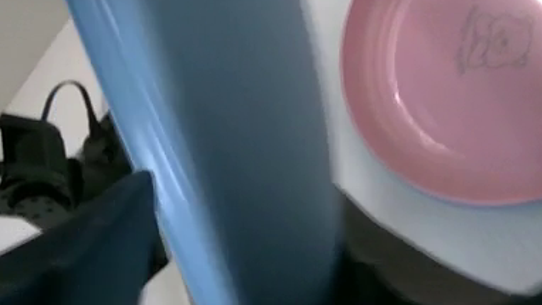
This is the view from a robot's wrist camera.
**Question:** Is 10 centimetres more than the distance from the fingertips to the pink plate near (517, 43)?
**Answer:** no

